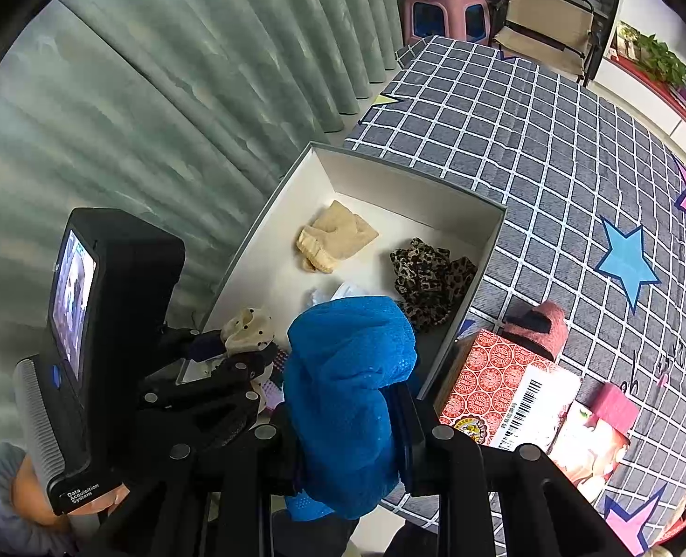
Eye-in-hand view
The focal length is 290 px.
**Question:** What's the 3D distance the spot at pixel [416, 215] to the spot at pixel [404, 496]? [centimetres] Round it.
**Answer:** ~31 centimetres

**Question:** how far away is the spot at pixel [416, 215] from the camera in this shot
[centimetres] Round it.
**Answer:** ~31 centimetres

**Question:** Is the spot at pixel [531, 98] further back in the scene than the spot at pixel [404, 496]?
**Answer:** yes

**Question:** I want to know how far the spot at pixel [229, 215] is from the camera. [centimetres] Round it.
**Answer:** ~91 centimetres

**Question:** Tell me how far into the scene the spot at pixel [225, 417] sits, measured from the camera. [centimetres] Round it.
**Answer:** ~12 centimetres

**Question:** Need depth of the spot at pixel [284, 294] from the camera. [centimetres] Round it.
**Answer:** ~34 centimetres

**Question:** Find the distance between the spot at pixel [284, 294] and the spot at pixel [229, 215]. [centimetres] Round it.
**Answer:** ~70 centimetres

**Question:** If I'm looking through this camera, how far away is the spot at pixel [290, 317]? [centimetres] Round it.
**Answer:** ~33 centimetres

